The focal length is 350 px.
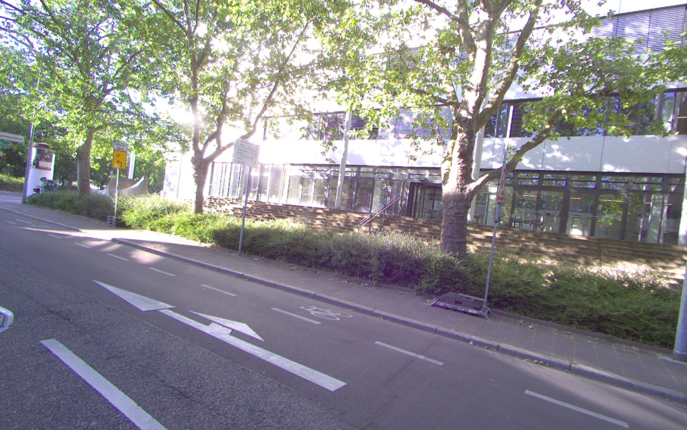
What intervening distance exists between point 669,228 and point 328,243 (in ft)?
59.4

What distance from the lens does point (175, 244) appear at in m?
12.3

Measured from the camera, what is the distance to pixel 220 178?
32.3 m

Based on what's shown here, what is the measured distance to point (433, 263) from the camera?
8276 mm

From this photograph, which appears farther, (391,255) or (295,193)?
(295,193)

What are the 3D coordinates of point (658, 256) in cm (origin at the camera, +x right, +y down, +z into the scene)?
(1092, 107, 1229)

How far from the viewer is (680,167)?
51.4 feet

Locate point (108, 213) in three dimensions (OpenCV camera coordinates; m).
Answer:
(-10.71, -0.49, 16.00)

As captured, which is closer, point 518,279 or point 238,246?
point 518,279

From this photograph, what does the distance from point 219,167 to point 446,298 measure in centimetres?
3053

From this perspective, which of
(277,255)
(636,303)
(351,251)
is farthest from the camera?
(277,255)

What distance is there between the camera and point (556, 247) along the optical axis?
13647mm

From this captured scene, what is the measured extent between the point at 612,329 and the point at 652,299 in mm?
1168

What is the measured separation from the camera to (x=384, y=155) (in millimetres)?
23365

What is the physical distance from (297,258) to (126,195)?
1219 centimetres

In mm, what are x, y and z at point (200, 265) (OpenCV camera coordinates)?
(-3882, 1059, 9490)

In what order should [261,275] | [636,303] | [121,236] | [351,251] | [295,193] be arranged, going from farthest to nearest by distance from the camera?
[295,193] > [121,236] > [351,251] > [261,275] > [636,303]

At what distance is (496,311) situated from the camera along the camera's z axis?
7.38 meters

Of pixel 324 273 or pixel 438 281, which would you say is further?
pixel 324 273

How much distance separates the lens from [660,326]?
6319mm

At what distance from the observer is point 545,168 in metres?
18.4

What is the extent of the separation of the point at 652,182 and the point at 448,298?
59.9ft

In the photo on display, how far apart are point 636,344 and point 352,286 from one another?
18.2 ft
